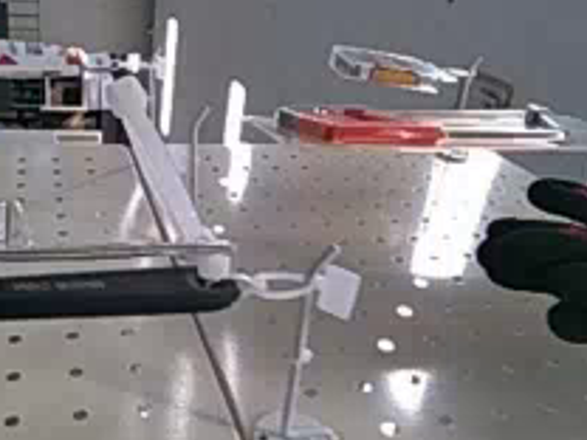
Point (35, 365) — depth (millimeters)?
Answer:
279 millimeters
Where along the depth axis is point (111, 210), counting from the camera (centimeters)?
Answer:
44 centimeters
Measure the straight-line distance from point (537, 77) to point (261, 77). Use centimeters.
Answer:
220 centimeters
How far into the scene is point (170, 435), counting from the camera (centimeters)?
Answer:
26 centimeters
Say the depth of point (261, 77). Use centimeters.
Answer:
374 centimeters
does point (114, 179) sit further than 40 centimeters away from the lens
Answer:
Yep
